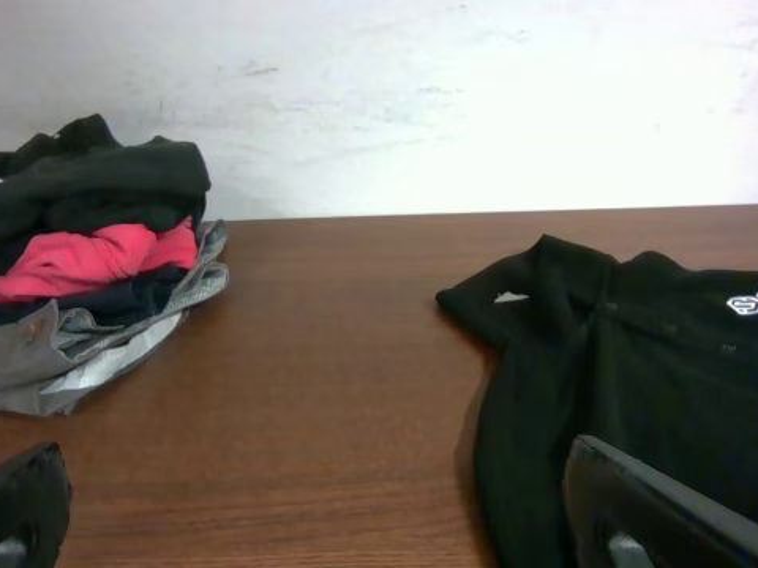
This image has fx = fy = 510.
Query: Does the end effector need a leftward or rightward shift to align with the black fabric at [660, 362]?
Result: Right
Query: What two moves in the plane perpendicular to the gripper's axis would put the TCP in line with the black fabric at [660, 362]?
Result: 24.7 cm to the right and 14.0 cm down
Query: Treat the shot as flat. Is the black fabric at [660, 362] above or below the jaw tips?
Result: Above
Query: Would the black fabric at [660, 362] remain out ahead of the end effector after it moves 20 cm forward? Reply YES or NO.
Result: YES
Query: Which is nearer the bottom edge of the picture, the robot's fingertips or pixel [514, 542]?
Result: Pixel [514, 542]
